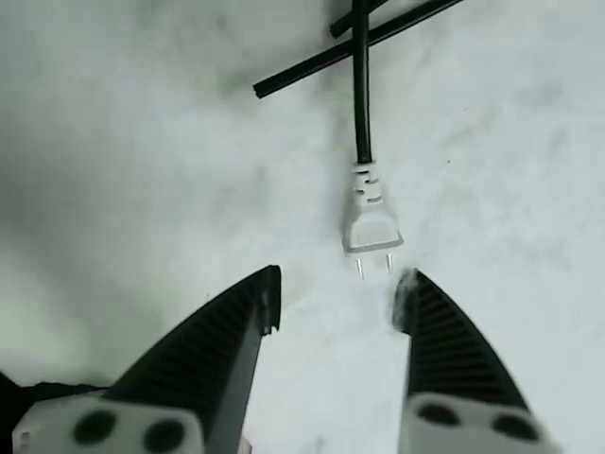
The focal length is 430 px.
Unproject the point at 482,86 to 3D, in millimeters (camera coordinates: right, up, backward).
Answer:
(68, 49, -159)

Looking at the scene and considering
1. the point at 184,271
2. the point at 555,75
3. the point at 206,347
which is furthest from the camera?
the point at 184,271

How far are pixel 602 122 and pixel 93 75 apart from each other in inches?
7.53

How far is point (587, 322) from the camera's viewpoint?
0.200 metres

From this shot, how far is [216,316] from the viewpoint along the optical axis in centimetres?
10.9

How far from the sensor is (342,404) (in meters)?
0.221

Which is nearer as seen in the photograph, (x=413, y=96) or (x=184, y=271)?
(x=413, y=96)

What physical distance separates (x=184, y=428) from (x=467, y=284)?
152 millimetres

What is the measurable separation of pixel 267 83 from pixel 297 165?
0.110ft

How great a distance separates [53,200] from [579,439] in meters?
0.285

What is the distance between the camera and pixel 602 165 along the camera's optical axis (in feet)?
0.560

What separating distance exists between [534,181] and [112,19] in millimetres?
169

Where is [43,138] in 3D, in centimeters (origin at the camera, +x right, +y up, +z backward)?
(-9.7, 3.1, -16.5)

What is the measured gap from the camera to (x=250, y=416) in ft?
0.734

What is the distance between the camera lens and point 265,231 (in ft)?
0.596

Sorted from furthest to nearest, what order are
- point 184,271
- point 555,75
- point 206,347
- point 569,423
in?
point 569,423, point 184,271, point 555,75, point 206,347

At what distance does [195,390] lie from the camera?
86mm

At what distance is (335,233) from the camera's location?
0.182 meters

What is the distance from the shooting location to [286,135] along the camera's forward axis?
0.542 ft

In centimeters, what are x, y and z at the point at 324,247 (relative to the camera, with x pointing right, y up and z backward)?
(1.2, -1.1, -18.5)

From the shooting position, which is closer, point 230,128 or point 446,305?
point 446,305

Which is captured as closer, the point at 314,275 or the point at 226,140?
the point at 226,140

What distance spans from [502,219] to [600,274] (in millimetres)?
55
